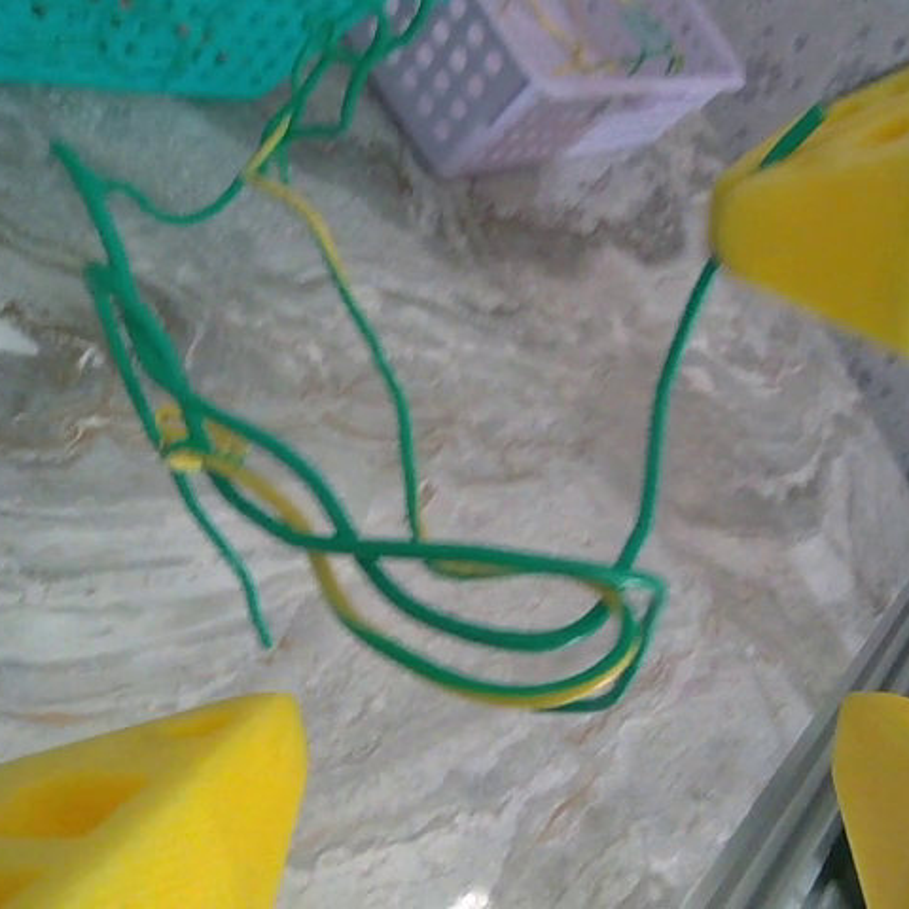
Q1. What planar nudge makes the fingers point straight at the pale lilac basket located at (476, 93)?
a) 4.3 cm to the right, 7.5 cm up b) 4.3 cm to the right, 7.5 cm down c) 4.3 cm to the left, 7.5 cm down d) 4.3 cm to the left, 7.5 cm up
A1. d) 4.3 cm to the left, 7.5 cm up

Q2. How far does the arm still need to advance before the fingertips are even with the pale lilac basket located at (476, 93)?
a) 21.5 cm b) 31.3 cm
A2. b) 31.3 cm

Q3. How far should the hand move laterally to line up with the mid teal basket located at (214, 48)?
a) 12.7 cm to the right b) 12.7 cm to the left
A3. b) 12.7 cm to the left

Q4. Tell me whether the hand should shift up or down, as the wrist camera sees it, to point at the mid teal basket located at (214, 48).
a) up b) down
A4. a) up

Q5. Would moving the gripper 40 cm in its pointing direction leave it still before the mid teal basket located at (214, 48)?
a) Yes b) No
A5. b) No

